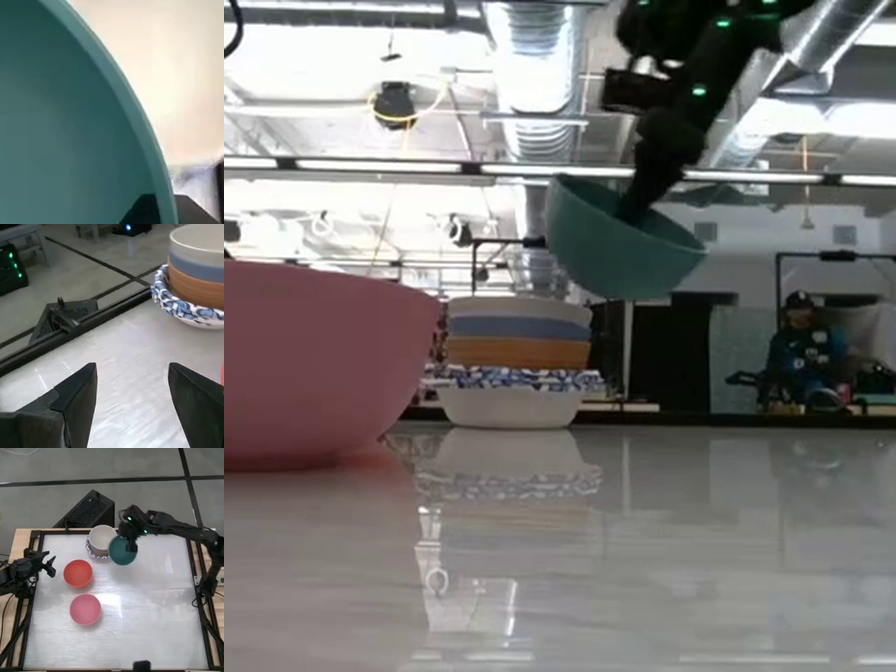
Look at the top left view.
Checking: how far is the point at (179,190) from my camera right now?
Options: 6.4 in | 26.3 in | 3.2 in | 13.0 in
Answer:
13.0 in
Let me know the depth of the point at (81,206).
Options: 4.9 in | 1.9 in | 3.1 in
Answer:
4.9 in
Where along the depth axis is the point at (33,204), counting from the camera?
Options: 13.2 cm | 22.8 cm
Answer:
13.2 cm
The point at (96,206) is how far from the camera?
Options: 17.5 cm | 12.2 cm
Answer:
12.2 cm
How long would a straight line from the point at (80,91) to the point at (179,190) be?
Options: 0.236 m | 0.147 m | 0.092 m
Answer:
0.236 m
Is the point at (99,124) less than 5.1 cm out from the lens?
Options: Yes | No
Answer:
No
